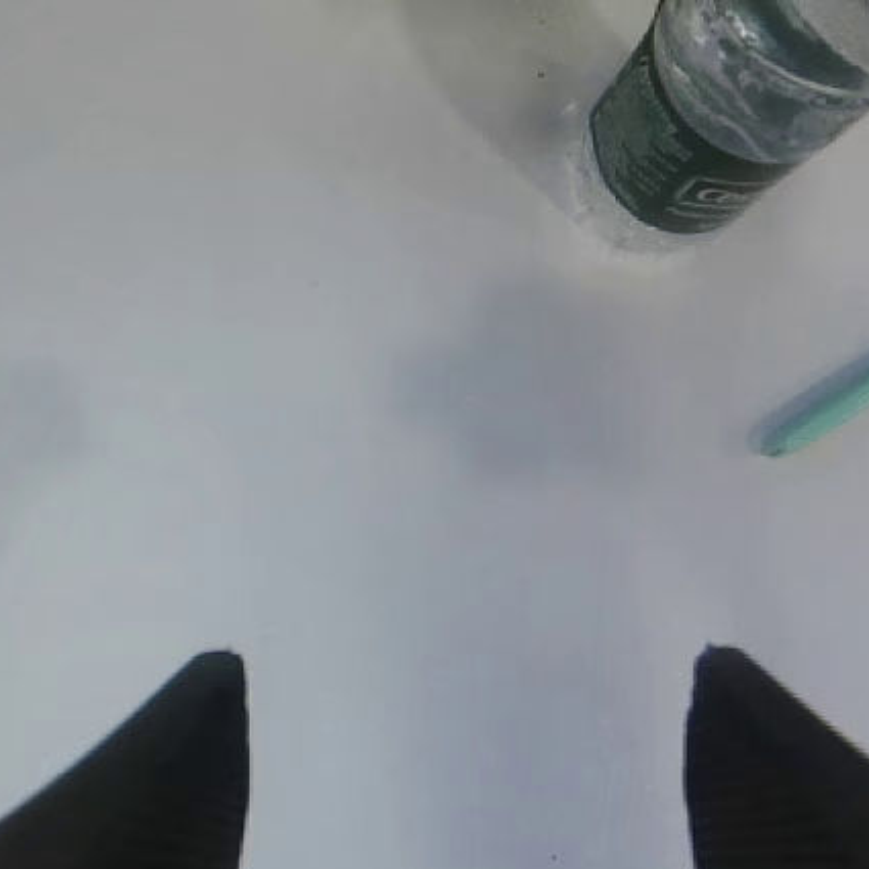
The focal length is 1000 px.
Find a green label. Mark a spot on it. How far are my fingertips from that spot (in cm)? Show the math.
Where the fingertips would meet: at (469, 724), depth: about 12.0 cm
Green label: at (683, 185), depth: about 29.3 cm
Forward = object depth - fingertip depth = 29.3 - 12.0 = 17.3 cm
Right of the fingertips: about 6.5 cm
Down from the fingertips: about -11.1 cm
Straight-line distance = sqrt(forward^2 + right^2 + down^2) = sqrt(17.3^2 + 6.5^2 + (-11.1)^2) = 21.6 cm
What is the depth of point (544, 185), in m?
0.348
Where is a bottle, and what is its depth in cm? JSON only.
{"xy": [733, 90], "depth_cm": 25.3}
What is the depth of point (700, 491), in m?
0.341
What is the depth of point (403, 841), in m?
0.308
